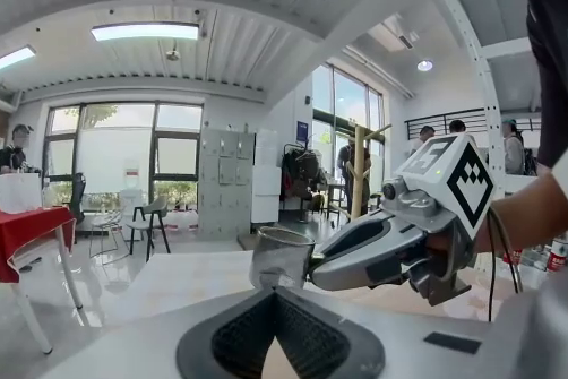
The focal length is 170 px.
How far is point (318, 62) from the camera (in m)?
1.911
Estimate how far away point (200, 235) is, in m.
2.717
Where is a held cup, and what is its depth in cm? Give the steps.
Pixel: (278, 257)
Edge pixels: (253, 253), (307, 266)
Span in the image = √((307 - 253)² + (266 - 253)²) = 56 px
Real span ≈ 4.9 cm
Distance from the camera = focal length × real span / span in the image = 170 × 4.9 / 56 = 14.9 cm
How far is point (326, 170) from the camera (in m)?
4.459
